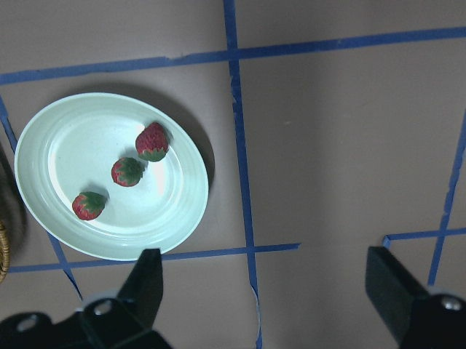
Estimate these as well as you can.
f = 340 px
If a slot were cut just big enough for the plate at pixel 70,145 to pass through lying flat, could the strawberry at pixel 151,141 also pass through it?
A. no B. yes
-> B. yes
If both sat the same distance from one lamp, which of the strawberry at pixel 151,141 or the plate at pixel 70,145 would cast the larger shadow?
A. the strawberry B. the plate
-> B. the plate
